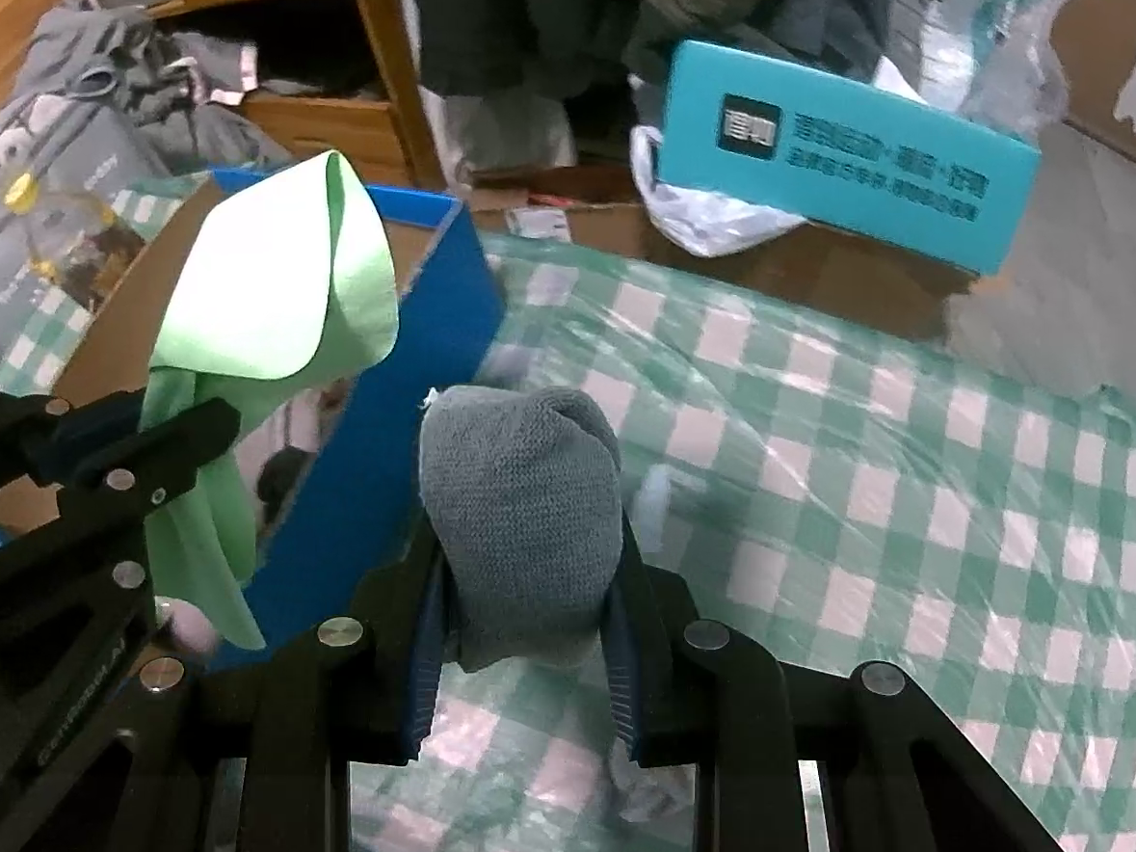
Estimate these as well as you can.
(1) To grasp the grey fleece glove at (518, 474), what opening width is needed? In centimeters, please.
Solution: 3.2 centimeters.
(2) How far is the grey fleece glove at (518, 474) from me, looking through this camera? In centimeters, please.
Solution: 9.8 centimeters.
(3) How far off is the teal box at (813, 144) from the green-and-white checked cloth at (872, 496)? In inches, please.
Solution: 11.5 inches.
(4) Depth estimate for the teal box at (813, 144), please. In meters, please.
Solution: 0.428 meters.
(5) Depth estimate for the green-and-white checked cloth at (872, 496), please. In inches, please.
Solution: 12.2 inches.
